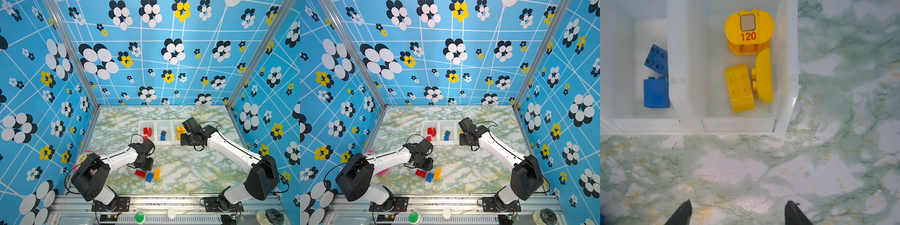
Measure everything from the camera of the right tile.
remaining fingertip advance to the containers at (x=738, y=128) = 105 millimeters.
